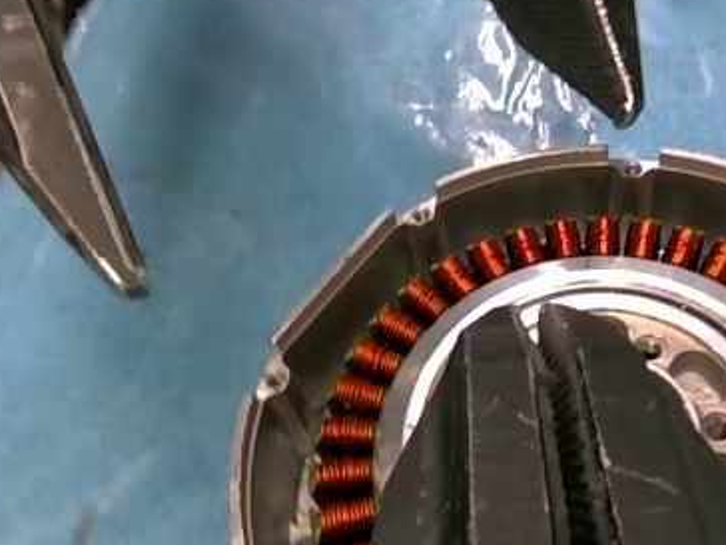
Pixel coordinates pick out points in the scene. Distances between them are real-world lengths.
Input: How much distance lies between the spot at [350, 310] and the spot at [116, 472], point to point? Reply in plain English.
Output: Roughly 2.4 in in a straight line.
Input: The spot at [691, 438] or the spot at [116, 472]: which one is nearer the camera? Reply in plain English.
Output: That's the spot at [691, 438].
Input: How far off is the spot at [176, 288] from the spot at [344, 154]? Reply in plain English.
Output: I'd say 2.0 in.
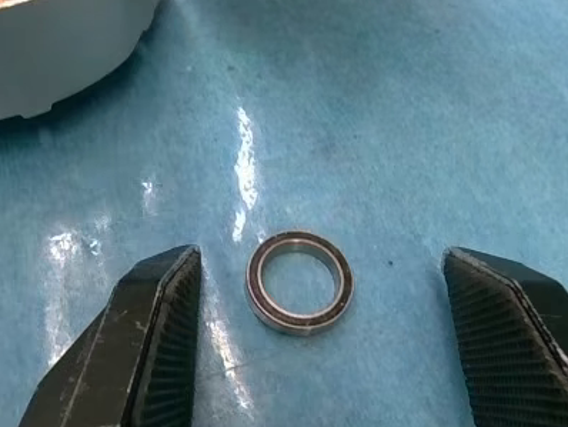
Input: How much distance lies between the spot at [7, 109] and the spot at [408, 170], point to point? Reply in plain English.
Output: Roughly 3.3 in in a straight line.
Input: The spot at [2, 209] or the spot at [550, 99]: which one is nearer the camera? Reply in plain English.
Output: That's the spot at [2, 209].
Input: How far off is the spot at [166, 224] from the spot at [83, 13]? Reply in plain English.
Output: I'd say 1.7 in.
